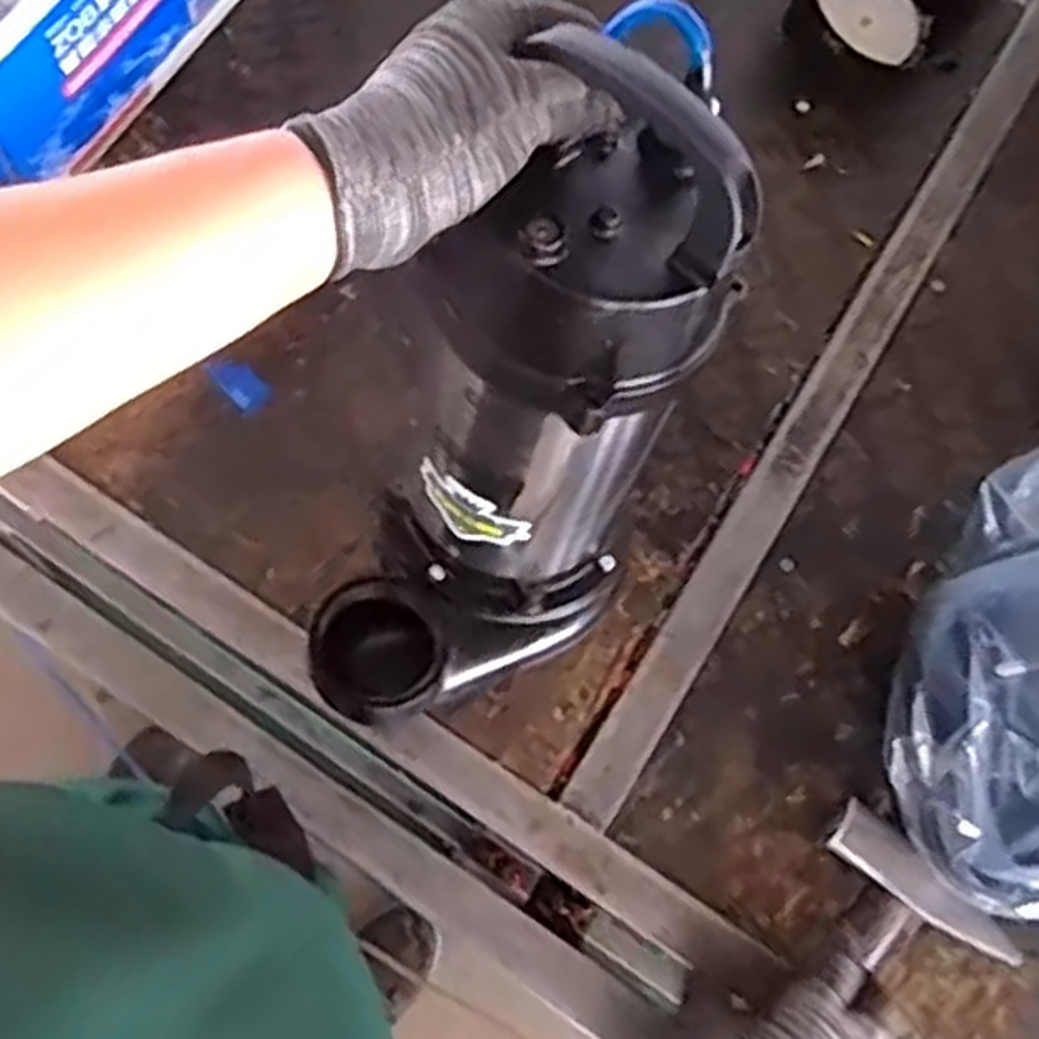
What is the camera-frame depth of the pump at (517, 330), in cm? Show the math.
Edges: (656, 61), (370, 725)
Physical size across the line of sight: about 33.5 cm
Size in the image = sqrt((656 - 370)^2 + (725 - 61)^2) = 723 px
Focal length: about 1100 px
Depth = focal length * physical size / size in the image = 1100 * 33.5 / 723 = 51.0 cm
